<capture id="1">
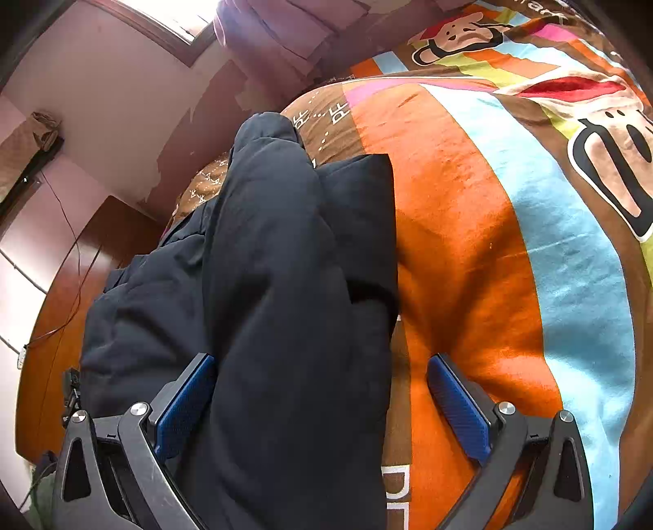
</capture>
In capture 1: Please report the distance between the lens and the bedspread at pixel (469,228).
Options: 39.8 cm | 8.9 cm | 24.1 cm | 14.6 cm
8.9 cm

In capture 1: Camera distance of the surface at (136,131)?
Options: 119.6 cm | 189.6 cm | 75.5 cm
75.5 cm

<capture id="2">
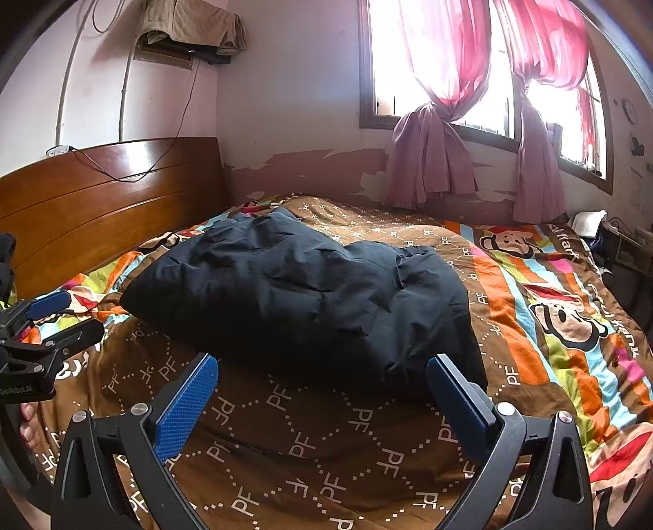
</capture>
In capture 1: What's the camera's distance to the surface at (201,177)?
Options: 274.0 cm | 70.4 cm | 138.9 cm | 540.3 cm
70.4 cm

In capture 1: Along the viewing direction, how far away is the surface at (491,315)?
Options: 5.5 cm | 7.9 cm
7.9 cm

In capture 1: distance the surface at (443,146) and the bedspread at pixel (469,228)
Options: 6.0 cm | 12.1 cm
6.0 cm

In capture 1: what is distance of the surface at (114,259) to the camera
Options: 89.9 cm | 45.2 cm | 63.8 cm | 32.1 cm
89.9 cm

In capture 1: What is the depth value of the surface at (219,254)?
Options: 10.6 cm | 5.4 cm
10.6 cm

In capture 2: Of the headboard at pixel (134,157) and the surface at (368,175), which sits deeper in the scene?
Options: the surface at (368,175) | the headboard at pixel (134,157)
the surface at (368,175)

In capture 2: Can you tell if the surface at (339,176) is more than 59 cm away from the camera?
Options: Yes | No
Yes

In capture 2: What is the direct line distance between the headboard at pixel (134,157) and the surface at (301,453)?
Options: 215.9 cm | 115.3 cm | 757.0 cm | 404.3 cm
115.3 cm

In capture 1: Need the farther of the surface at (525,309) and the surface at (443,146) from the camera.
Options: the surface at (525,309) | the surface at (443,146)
the surface at (443,146)

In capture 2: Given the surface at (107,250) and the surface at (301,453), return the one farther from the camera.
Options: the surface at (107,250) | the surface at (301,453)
the surface at (107,250)

